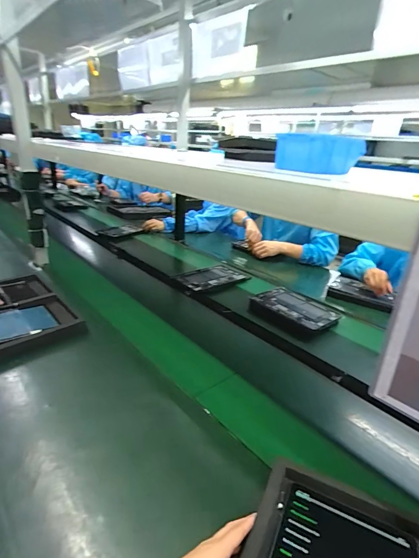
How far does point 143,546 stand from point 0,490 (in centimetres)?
23.7

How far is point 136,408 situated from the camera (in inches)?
26.21

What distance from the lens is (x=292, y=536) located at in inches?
17.09

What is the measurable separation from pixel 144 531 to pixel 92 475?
0.12 meters

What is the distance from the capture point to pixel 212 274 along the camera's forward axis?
4.260 feet

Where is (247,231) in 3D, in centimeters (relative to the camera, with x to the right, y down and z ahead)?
(18.9, -23.6, 162.9)

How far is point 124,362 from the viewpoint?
0.80m

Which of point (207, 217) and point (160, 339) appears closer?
point (160, 339)

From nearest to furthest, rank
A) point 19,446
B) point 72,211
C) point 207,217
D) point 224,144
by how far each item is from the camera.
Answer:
point 19,446 < point 224,144 < point 207,217 < point 72,211

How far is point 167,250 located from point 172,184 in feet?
3.49

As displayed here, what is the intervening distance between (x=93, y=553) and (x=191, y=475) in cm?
16.4

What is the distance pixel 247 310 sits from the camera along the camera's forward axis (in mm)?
1104

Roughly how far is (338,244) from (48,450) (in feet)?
4.59

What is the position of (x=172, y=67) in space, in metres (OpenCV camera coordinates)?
(-0.185, -1.049, 1.613)

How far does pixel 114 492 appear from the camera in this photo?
0.50m

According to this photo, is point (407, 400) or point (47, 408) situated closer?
point (407, 400)

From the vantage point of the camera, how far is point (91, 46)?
5.970 feet

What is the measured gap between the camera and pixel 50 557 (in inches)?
17.15

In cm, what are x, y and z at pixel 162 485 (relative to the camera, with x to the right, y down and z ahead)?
(-7.5, 32.7, 51.5)

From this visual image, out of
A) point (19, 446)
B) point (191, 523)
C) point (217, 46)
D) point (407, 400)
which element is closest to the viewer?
point (407, 400)

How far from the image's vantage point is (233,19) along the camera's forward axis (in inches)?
49.88

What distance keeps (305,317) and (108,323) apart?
59.4 cm

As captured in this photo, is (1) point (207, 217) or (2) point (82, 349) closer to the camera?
(2) point (82, 349)
